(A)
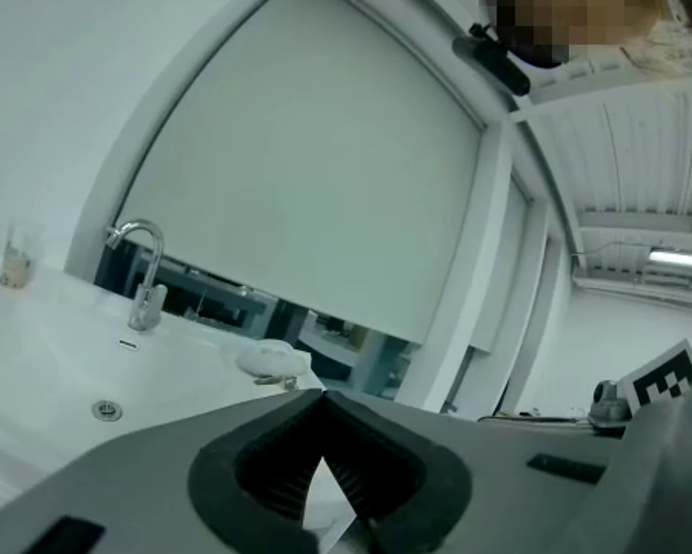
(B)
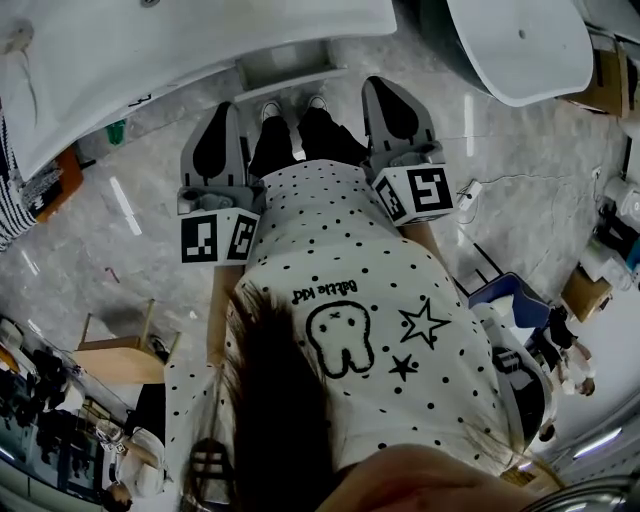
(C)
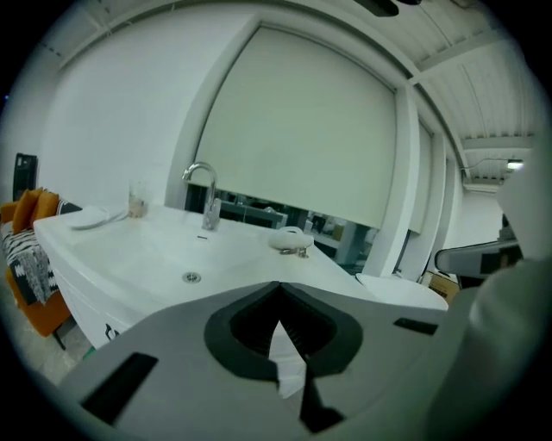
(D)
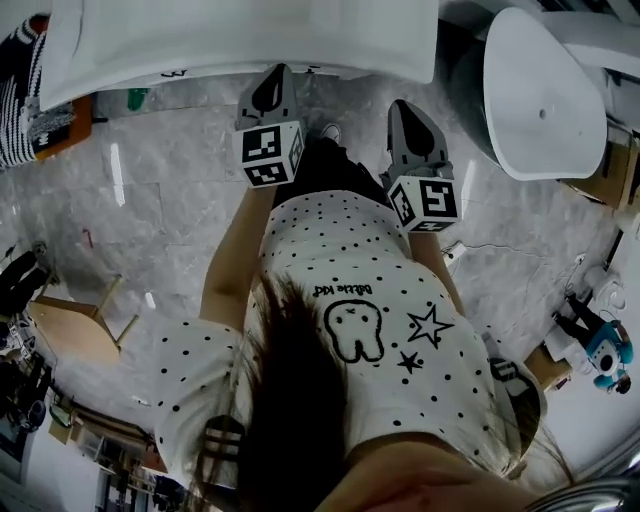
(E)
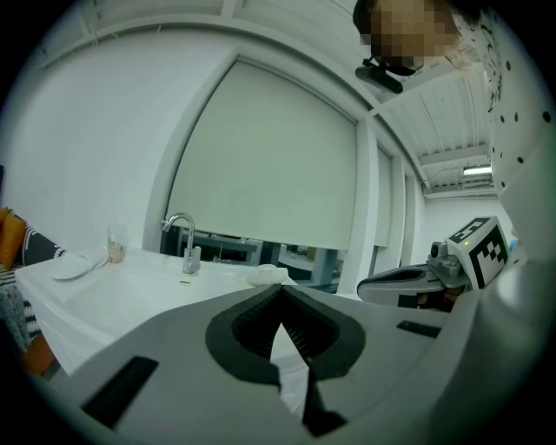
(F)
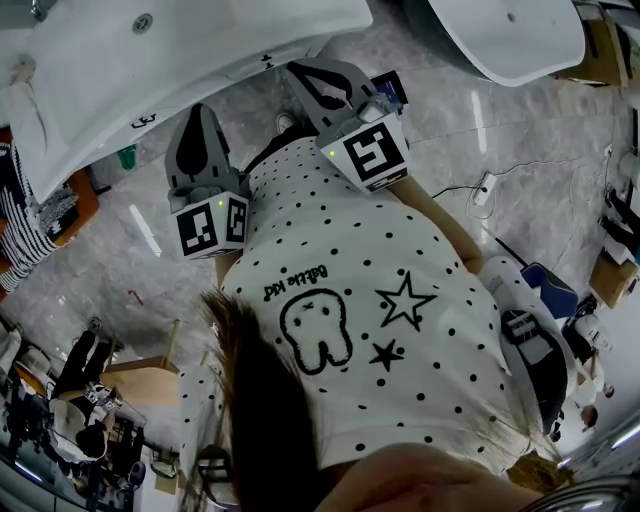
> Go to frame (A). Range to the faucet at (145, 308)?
~0.398 meters.
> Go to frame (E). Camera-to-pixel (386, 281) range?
~0.136 meters.
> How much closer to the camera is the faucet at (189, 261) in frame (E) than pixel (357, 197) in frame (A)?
0.514 meters.
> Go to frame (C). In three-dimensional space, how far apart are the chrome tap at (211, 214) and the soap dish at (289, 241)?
~0.327 meters.
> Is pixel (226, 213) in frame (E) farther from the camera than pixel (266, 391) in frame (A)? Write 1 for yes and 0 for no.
1
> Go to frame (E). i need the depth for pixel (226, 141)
~0.762 meters.
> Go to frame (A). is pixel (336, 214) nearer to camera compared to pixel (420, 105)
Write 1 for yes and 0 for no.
1
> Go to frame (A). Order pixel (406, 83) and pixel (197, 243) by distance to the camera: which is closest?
Pixel (197, 243).
